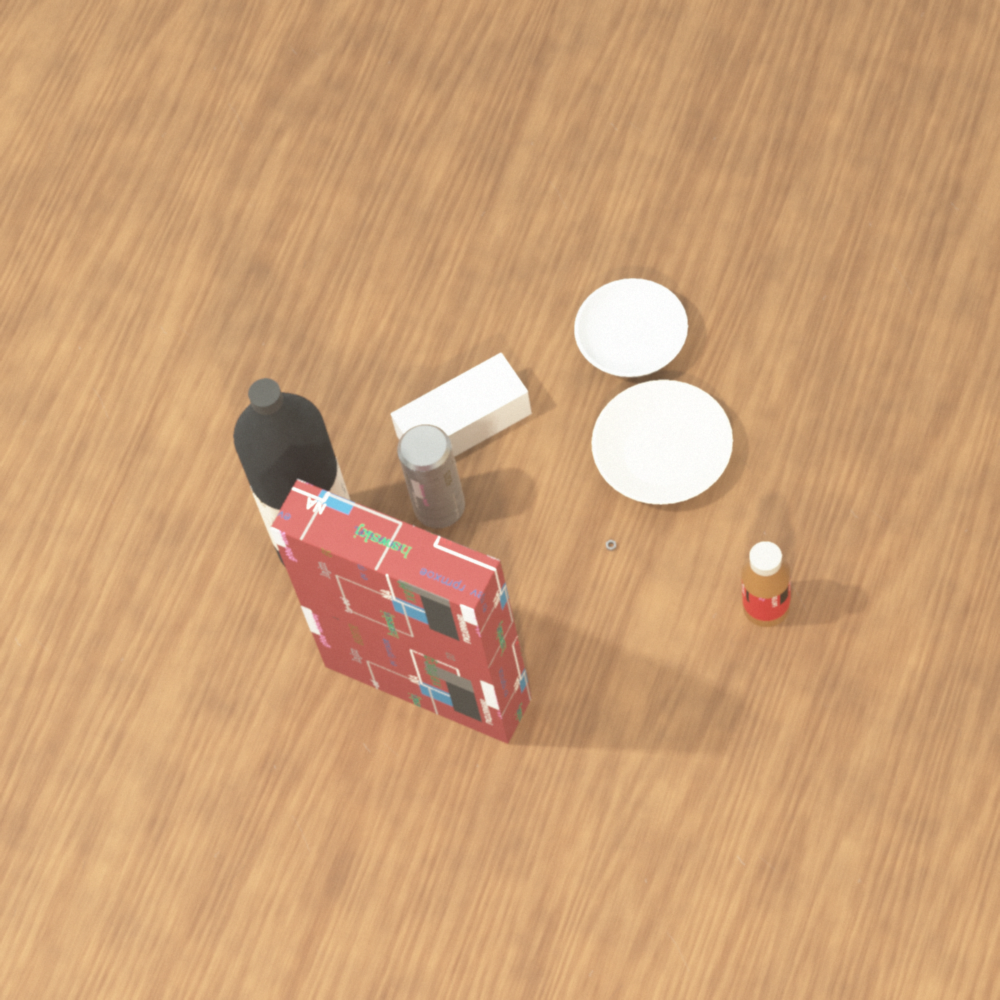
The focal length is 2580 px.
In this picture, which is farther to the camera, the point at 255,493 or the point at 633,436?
the point at 633,436

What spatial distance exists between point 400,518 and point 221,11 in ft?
2.30

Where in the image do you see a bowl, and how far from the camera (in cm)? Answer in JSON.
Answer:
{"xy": [631, 327], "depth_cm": 272.4}

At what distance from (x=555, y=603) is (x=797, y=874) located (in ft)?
1.21

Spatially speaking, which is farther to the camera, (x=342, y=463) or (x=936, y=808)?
(x=342, y=463)

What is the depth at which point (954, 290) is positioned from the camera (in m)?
2.71

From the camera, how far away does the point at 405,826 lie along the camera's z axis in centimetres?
249.9

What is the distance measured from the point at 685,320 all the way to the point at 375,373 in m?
0.33

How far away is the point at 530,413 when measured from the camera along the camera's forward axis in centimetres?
269.1

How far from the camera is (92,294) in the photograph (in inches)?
110.81

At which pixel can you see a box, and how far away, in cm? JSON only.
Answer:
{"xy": [405, 610], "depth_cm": 232.9}

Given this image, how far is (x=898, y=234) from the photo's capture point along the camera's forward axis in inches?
108.20

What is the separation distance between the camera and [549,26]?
2918 mm

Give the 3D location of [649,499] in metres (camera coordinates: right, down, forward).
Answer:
(0.151, -0.001, 2.609)

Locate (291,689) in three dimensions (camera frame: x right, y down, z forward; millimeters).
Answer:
(-208, 189, 2577)

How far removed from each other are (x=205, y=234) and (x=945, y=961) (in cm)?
112.1

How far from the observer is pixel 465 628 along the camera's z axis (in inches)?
90.42

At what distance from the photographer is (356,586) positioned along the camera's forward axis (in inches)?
91.88

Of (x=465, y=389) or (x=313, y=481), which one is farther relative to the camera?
(x=465, y=389)
